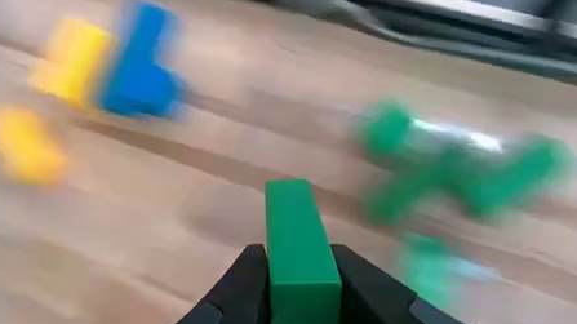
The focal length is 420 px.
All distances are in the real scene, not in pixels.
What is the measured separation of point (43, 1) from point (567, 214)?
0.443 m

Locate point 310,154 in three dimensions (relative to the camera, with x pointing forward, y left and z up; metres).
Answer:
(0.306, -0.015, 0.005)

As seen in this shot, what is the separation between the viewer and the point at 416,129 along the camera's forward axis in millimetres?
303

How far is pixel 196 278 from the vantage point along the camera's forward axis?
0.947 feet

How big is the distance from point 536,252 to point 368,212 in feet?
0.354

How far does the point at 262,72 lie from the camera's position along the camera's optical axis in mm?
327

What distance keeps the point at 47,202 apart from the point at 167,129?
0.363 feet

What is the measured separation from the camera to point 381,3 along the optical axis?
319 mm

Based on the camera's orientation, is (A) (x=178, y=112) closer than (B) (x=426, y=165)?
No

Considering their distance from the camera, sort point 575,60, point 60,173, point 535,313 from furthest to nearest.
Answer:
point 60,173 → point 575,60 → point 535,313

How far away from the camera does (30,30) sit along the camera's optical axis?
0.359 meters

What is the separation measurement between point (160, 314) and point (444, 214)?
0.680 feet

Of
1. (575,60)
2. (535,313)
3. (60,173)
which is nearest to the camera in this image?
(535,313)

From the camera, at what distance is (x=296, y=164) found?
0.304 meters

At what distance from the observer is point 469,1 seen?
0.315 metres

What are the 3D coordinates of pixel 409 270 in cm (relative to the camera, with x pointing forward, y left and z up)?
(26.7, -7.7, -6.9)

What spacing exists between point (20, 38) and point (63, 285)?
22.1cm

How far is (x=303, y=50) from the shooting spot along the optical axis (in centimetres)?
32.9

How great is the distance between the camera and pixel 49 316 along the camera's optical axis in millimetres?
290

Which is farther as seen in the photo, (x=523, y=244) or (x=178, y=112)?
(x=178, y=112)

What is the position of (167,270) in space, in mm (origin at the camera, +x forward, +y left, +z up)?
(292, 87, -78)

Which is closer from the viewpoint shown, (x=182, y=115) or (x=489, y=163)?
(x=489, y=163)

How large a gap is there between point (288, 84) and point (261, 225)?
10.8 cm
